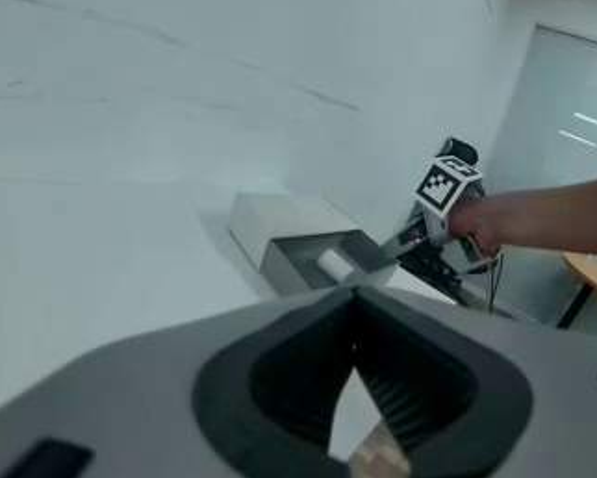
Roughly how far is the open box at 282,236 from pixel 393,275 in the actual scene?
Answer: Roughly 27 centimeters in a straight line.
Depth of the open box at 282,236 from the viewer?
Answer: Depth: 48 centimeters.
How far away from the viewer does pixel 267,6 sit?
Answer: 49 centimeters or so.
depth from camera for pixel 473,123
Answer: Around 202 centimeters.
